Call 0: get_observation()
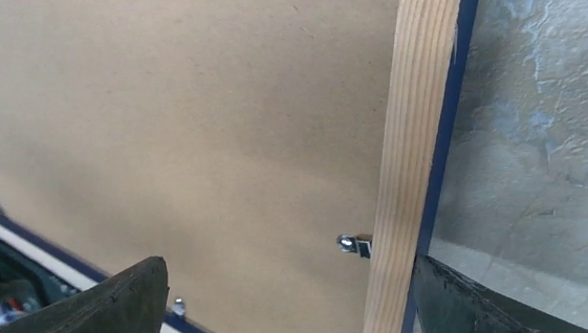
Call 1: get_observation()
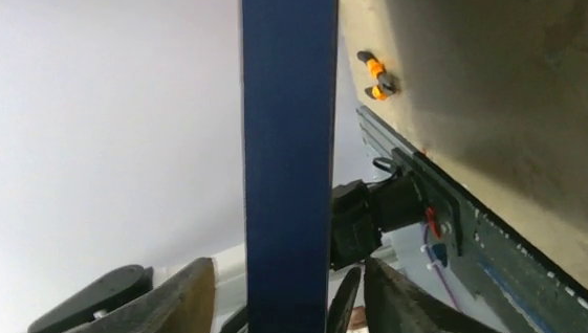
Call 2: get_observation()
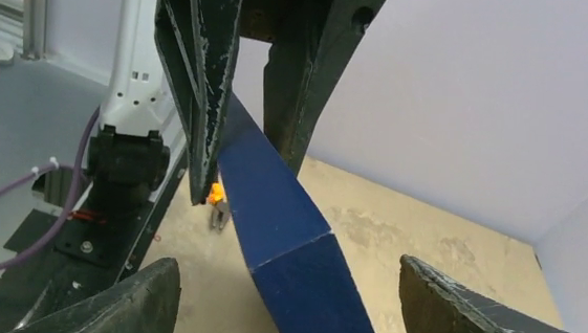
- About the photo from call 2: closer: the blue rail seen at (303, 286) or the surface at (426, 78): blue rail seen at (303, 286)
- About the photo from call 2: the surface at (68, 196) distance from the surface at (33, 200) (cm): 4.3
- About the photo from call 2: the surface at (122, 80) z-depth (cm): 48.2
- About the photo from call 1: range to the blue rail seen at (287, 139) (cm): 9.7
